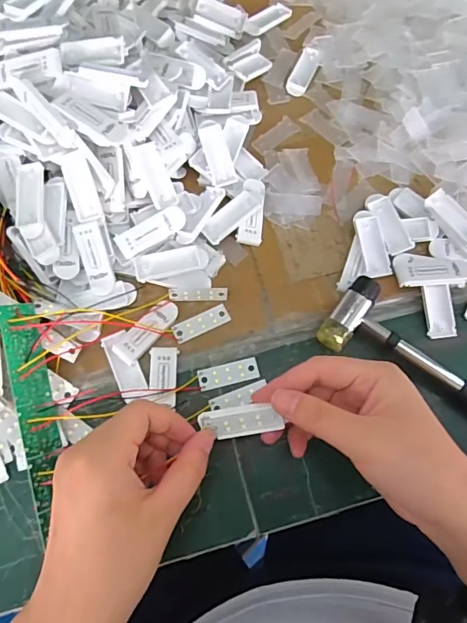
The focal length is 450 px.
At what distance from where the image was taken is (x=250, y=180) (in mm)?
386

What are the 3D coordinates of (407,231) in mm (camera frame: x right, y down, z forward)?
(144, -66, 374)

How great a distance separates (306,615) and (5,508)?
23.1cm

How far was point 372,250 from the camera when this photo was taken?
0.368 metres

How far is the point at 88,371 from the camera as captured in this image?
348mm

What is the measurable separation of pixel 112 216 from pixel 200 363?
13.9 centimetres

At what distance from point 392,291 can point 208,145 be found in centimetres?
19.5

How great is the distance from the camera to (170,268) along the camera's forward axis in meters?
0.362

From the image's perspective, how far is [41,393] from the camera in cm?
31.7

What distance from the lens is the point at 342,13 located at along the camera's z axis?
459 mm

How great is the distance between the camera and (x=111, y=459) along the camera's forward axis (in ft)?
0.748

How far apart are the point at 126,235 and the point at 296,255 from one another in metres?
0.140

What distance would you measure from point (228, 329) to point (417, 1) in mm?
383

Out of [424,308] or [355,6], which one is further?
[355,6]

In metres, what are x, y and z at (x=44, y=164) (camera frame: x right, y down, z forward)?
(-0.149, -0.117, 0.357)

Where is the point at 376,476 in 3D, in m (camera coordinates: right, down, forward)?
(0.078, 0.091, 0.248)

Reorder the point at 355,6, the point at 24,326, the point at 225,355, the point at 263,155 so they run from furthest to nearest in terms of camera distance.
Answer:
the point at 355,6
the point at 263,155
the point at 225,355
the point at 24,326

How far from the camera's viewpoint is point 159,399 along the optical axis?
0.333 meters

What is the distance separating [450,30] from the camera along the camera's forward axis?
0.426 meters

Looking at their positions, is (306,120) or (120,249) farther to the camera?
(306,120)

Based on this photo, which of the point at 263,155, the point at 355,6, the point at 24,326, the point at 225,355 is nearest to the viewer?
the point at 24,326

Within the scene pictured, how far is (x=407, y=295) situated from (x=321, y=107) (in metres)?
0.199

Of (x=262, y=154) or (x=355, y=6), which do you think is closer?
(x=262, y=154)
